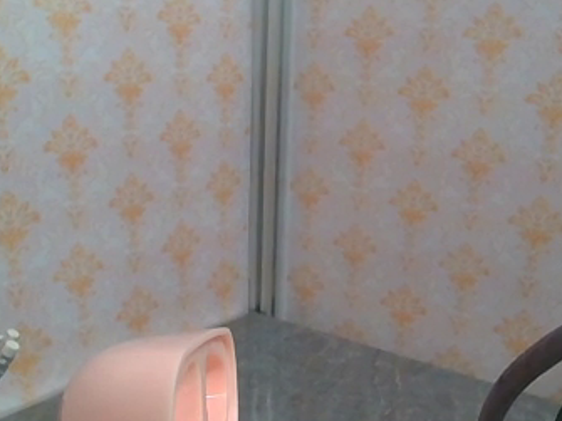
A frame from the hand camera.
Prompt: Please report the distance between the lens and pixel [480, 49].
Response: About 68.5 cm.

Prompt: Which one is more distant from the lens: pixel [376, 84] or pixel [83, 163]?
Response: Pixel [376, 84].

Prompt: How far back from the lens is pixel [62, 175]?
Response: About 63.2 cm.

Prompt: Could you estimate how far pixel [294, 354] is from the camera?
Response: About 71.1 cm.

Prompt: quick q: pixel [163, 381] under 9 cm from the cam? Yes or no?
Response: Yes.

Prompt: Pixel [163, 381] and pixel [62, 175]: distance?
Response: About 60.2 cm.

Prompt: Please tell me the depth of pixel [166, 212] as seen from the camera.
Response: About 74.5 cm.

